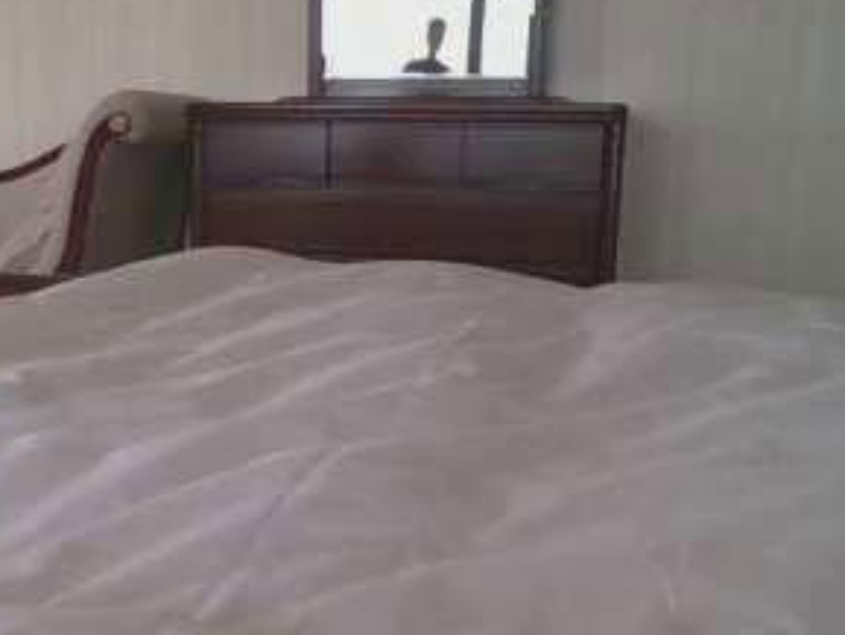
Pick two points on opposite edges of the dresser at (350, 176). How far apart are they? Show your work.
True size ≈ 112.2 cm
Edges: (193, 166), (619, 195)
Apparent size = sqrt((619 - 193)^2 + (195 - 166)^2) = 427 px
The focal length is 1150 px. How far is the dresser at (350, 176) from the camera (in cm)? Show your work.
Distance from the camera = focal length * true size / apparent size = 1150 * 112.2 / 427 = 302.2 cm
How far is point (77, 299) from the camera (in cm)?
116.1
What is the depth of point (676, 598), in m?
0.461
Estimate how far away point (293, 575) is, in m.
0.478
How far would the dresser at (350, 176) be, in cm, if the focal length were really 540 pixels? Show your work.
Distance from the camera = focal length * true size / apparent size = 540 * 112.2 / 427 = 141.9 cm
